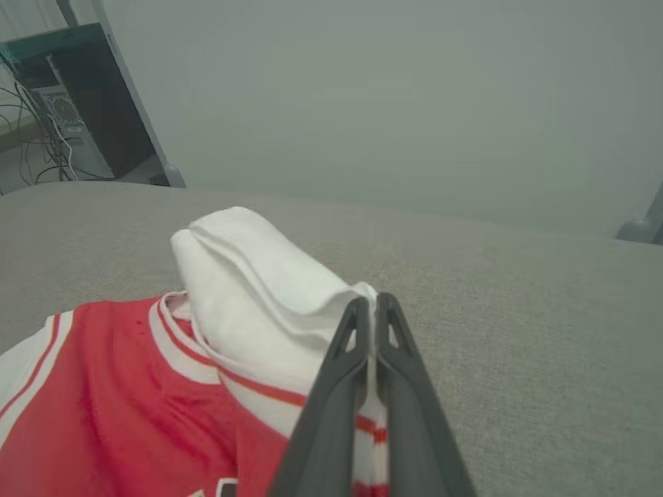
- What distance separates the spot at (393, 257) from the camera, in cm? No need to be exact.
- Seen from the camera, the spot at (393, 257) lies at a depth of 27 cm.
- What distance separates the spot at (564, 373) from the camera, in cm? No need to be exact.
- Seen from the camera, the spot at (564, 373) lies at a depth of 17 cm.
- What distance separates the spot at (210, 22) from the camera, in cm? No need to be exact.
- Seen from the camera, the spot at (210, 22) lies at a depth of 62 cm.
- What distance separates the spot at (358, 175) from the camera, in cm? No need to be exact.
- Seen from the camera, the spot at (358, 175) lies at a depth of 67 cm.
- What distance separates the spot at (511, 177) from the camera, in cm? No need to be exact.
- Seen from the camera, the spot at (511, 177) lies at a depth of 54 cm.
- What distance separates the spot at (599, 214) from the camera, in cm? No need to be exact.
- Seen from the camera, the spot at (599, 214) lies at a depth of 52 cm.
